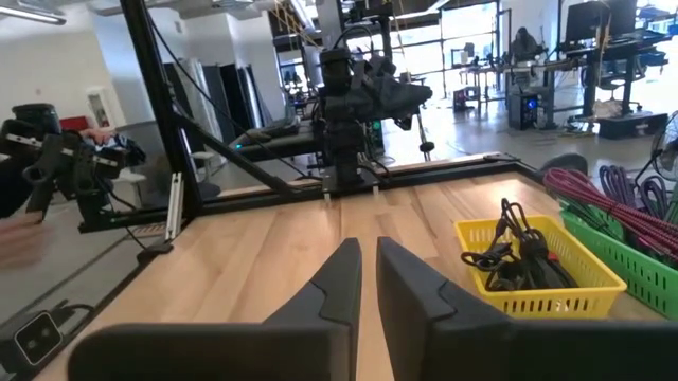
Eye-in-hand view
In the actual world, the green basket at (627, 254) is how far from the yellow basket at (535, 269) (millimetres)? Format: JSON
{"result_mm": 83}
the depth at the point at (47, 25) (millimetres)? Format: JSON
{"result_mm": 3521}
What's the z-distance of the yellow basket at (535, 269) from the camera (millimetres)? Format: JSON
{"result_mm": 329}
